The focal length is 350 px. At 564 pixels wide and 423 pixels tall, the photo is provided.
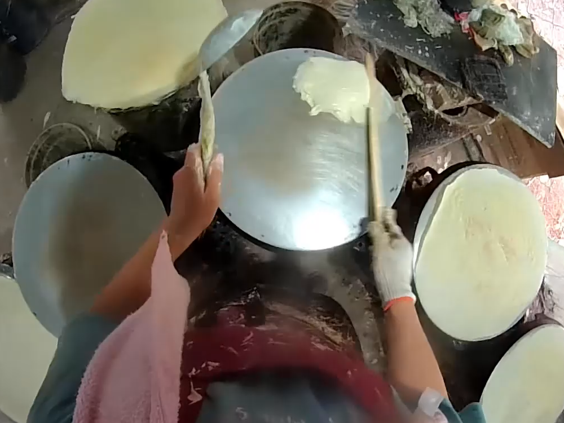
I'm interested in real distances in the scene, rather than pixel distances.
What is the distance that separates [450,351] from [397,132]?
2.127ft

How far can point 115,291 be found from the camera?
0.397 meters

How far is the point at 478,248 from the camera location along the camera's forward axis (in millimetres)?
643

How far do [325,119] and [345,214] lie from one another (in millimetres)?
179

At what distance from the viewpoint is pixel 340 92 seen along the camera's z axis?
613 millimetres

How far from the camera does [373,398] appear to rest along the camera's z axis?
0.913 feet

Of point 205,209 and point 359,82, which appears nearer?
point 205,209

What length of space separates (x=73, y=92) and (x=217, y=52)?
48.6 cm

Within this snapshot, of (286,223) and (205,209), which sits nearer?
(205,209)

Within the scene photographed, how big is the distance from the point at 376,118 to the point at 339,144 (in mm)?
86

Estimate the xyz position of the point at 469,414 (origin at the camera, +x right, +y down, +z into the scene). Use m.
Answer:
(0.254, 0.278, 0.365)

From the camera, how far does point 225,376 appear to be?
0.894 feet

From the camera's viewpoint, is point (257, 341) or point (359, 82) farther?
point (359, 82)

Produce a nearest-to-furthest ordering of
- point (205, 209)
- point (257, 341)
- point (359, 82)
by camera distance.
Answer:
point (257, 341), point (205, 209), point (359, 82)

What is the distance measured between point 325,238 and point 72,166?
505 mm

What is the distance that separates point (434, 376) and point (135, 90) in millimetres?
725

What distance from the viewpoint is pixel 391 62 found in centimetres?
80.7

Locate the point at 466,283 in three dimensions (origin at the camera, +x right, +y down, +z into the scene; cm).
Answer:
(38.6, 14.8, 64.3)

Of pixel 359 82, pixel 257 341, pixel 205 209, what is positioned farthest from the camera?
pixel 359 82

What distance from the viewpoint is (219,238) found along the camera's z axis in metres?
0.928

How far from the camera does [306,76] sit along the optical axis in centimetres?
61.6

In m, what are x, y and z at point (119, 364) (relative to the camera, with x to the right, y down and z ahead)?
(-0.120, 0.108, 0.215)

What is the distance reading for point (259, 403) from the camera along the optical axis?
0.243 m
